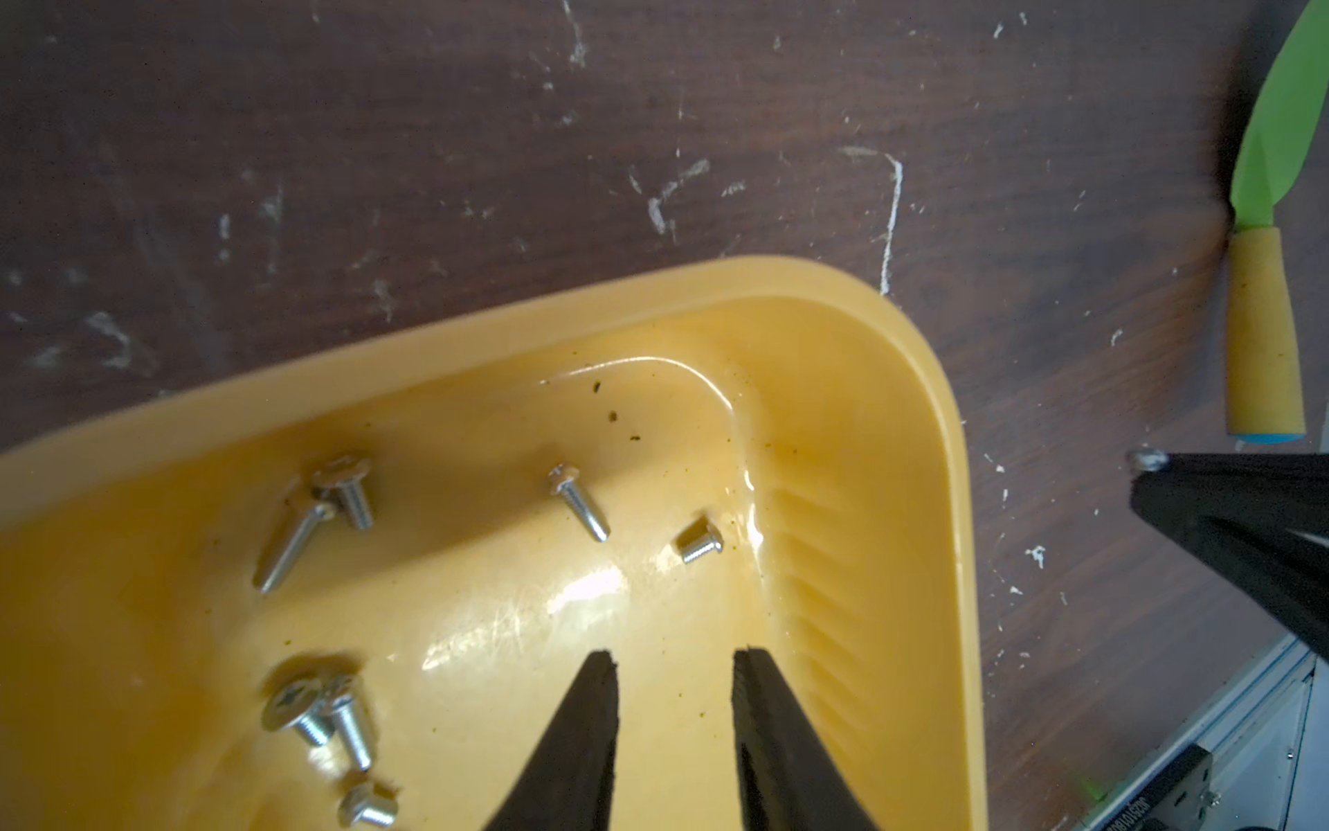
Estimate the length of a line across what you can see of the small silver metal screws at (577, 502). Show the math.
Actual size ≈ 2.3 cm
Edges: (558, 466), (599, 541)
Size in the image = √((599 - 558)² + (541 - 466)²) = 85 px
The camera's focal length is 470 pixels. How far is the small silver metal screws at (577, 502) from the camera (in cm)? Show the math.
Distance from the camera = focal length · actual size / size in the image = 470 · 2.3 / 85 = 12.7 cm
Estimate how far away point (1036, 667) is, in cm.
24.2
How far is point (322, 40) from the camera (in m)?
0.10
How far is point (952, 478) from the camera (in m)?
0.09
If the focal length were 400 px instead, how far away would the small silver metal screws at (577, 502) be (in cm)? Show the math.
Distance from the camera = focal length · actual size / size in the image = 400 · 2.3 / 85 = 10.8 cm
